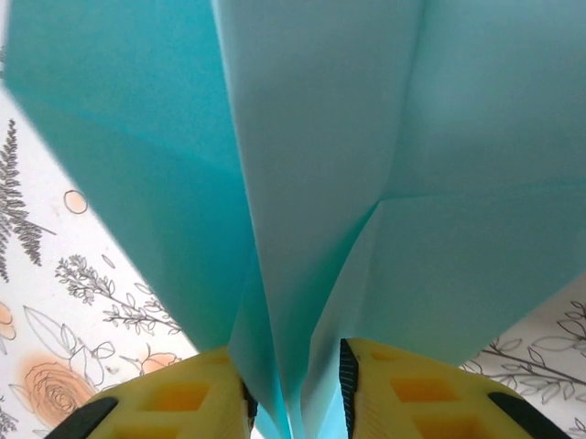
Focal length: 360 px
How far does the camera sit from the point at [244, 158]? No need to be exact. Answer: 0.08 m.
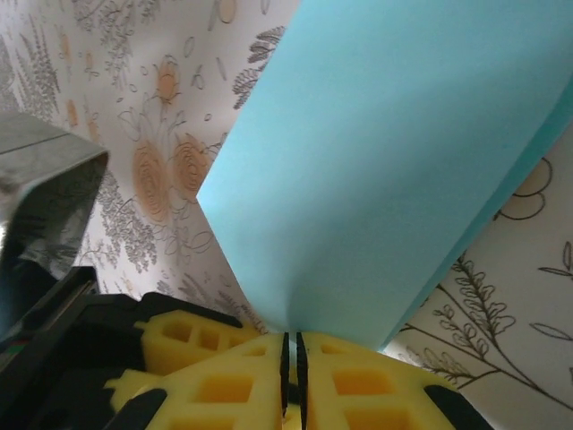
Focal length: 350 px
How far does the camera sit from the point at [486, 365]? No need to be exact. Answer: 0.08 m.
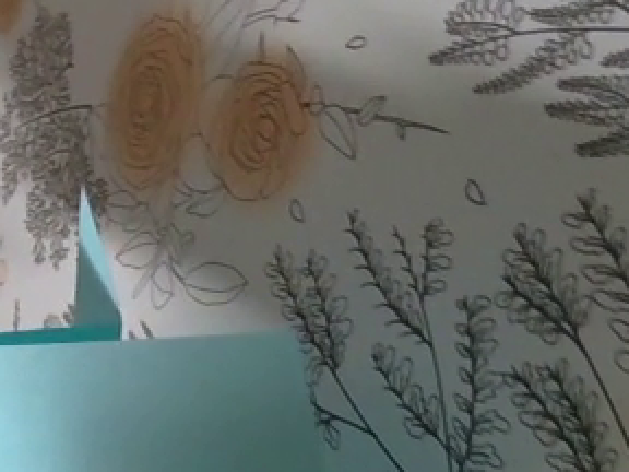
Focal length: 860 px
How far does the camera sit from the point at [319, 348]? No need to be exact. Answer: 0.14 m.
